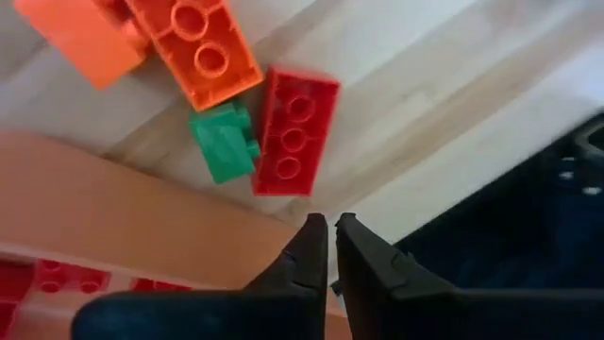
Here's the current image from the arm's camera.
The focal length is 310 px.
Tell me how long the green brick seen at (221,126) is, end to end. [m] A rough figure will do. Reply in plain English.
Probably 0.03 meters.
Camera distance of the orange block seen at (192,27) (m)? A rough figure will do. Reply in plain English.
0.11 meters.
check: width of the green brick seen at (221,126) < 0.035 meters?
Yes
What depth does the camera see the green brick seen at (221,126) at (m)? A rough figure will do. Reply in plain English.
Roughly 0.13 meters from the viewpoint.
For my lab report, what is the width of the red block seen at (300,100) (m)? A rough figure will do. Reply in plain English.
Close to 0.03 meters.
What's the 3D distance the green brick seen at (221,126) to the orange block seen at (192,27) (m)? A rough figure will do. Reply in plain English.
approx 0.04 meters
